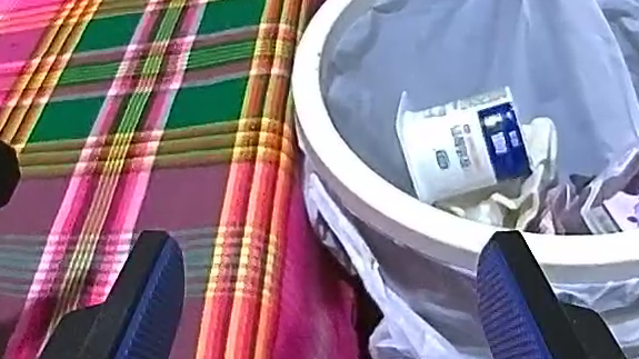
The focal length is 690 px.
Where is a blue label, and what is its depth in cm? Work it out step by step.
Location: (499, 120)
Endpoints: (494, 104), (514, 178)
Size in pixels = sqrt((514 - 494)^2 + (178 - 104)^2) = 77 px
True size ≈ 4.0 cm
Distance from the camera = focal length * true size / size in pixels = 690 * 4.0 / 77 = 35.8 cm
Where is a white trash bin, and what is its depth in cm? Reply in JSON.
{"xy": [617, 36], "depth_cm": 39.2}
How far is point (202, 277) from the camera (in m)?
0.241
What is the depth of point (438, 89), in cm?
40.2
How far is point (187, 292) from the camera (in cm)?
23.6
